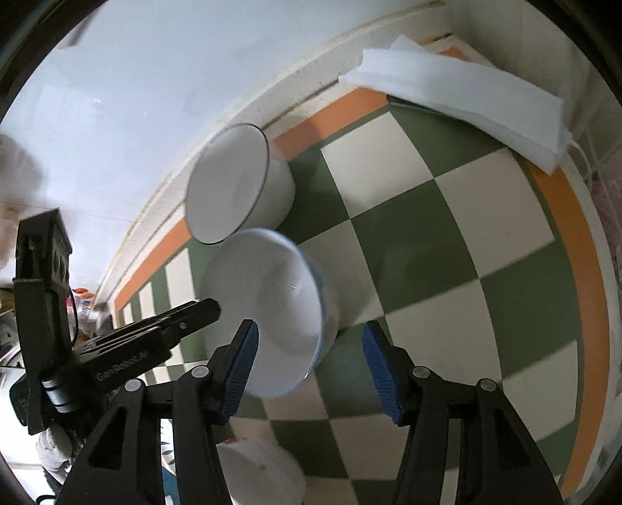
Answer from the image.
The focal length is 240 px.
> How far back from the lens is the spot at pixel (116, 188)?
9.2 in
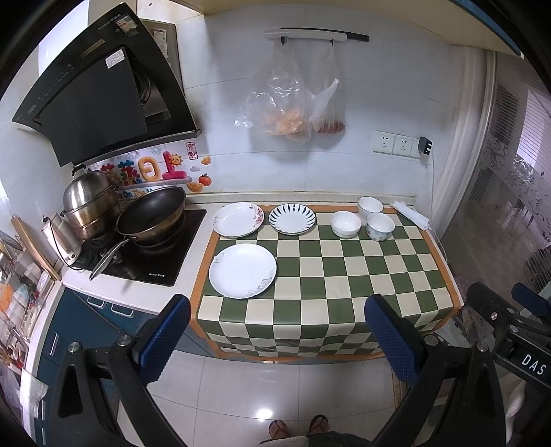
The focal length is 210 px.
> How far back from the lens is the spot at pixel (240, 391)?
37.2 in
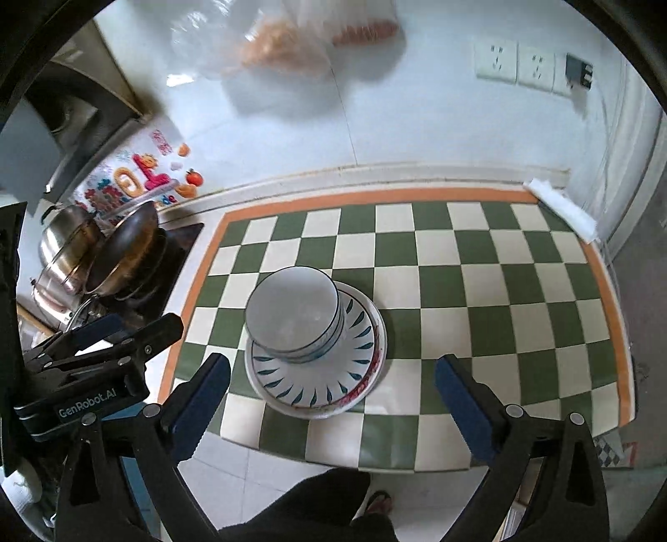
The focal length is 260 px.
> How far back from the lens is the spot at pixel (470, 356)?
12.4 in
